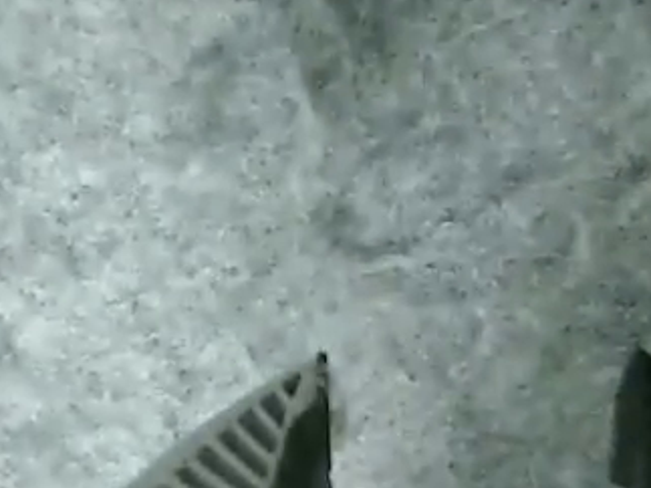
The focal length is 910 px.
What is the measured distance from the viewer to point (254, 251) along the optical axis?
17.3cm

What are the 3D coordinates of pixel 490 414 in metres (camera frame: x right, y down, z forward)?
(0.036, 0.037, 0.198)

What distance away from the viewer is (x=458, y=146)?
0.527 feet

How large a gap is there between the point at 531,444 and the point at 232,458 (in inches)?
4.52

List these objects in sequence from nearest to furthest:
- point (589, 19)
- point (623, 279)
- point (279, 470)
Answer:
1. point (279, 470)
2. point (589, 19)
3. point (623, 279)

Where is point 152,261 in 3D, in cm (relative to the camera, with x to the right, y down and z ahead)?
(-3.2, 0.3, 17.4)

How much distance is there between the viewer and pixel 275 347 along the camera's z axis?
18.6 cm

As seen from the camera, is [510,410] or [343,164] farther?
[510,410]

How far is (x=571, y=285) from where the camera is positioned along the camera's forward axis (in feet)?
0.585

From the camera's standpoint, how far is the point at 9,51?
0.152m

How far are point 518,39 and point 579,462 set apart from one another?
107 mm

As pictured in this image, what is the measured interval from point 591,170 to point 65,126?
0.304 ft

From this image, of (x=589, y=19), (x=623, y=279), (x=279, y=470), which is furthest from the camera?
(x=623, y=279)

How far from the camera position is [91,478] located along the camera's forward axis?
0.208m

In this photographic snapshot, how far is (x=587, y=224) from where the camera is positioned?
17.0 cm

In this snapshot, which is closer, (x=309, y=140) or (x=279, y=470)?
(x=279, y=470)

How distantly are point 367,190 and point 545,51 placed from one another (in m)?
0.040

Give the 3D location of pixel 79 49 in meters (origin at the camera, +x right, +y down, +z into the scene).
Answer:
(-0.039, -0.031, 0.151)

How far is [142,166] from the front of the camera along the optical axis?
16.3 centimetres

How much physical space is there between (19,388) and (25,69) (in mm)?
71

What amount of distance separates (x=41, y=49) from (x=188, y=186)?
3.3 centimetres

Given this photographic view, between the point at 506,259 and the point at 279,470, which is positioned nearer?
the point at 279,470

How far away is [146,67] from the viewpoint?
15.2cm
